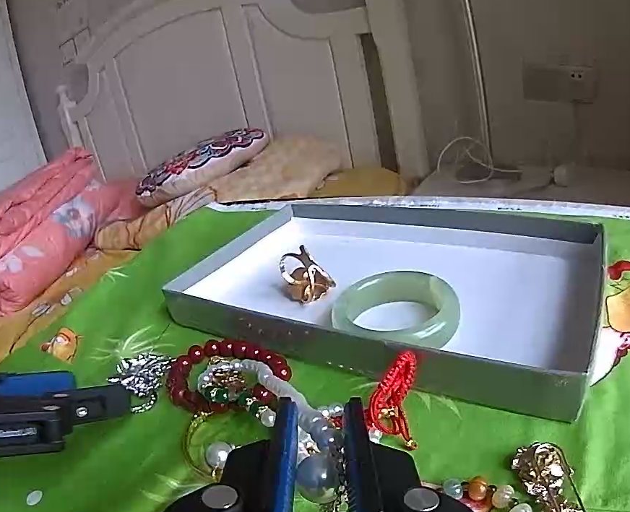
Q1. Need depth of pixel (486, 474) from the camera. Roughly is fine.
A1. It's roughly 6 inches from the lens.

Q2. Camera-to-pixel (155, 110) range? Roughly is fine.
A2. It's 58 inches away.

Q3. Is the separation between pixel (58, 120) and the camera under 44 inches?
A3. no

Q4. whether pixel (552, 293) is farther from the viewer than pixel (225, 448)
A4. yes

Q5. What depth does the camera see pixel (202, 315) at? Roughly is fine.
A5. 12 inches from the camera.

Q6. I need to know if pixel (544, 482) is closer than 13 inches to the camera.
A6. yes

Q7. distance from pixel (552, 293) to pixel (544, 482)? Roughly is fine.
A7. Best guess: 6 inches.

